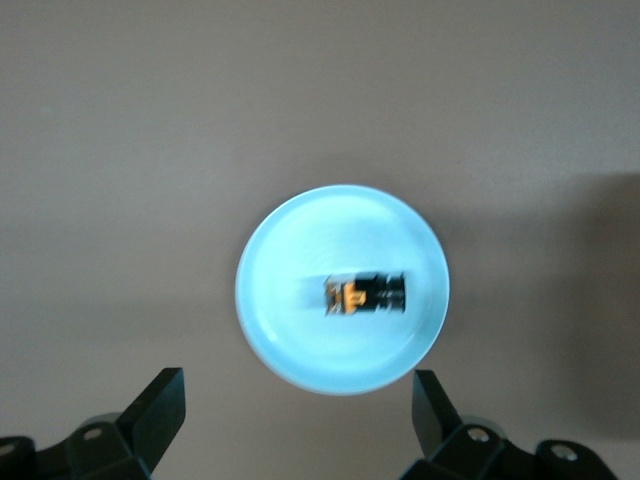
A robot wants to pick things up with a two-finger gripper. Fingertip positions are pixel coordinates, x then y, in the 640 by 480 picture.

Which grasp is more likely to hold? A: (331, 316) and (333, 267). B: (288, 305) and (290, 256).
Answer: A

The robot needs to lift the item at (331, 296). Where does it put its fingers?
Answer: [[364, 263], [364, 318]]

